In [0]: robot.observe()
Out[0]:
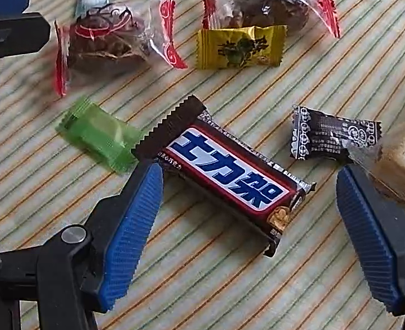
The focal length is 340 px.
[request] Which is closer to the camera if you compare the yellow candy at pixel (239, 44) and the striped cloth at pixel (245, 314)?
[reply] the striped cloth
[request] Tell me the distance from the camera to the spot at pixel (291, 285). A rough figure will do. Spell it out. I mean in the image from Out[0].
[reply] one hundred forty-six millimetres
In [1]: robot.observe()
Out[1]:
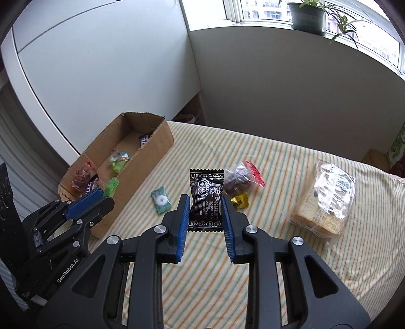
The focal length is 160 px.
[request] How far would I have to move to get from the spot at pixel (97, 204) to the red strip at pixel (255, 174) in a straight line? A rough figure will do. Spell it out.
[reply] two hundred fifteen millimetres
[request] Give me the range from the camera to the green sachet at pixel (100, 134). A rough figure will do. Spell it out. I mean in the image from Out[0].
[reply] one hundred seventy-one millimetres
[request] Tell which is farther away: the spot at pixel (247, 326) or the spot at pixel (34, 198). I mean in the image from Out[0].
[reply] the spot at pixel (34, 198)
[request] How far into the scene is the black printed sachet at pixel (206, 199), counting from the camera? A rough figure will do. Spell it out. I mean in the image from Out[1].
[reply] one hundred thirteen millimetres
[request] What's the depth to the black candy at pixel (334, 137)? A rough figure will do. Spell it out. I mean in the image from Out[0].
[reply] one hundred fifty-nine millimetres
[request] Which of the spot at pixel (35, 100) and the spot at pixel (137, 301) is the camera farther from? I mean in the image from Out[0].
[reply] the spot at pixel (35, 100)
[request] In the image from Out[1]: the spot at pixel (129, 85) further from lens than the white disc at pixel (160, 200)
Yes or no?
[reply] yes
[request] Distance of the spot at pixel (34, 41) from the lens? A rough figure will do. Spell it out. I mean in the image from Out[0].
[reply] one hundred thirty-eight millimetres
